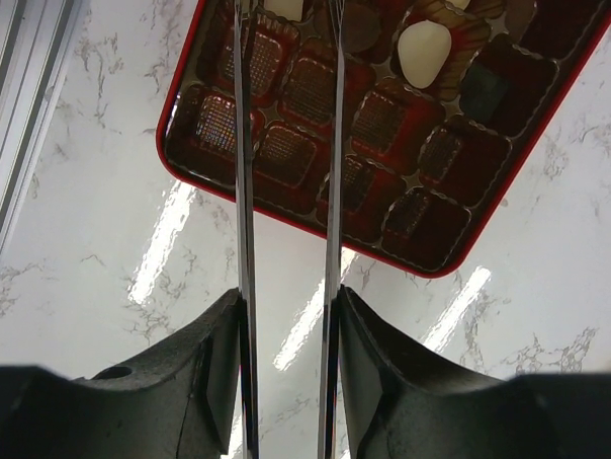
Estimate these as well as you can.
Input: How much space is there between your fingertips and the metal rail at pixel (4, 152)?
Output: approx. 218 mm
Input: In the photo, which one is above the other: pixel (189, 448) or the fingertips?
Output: the fingertips
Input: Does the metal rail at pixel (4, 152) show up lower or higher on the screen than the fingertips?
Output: higher
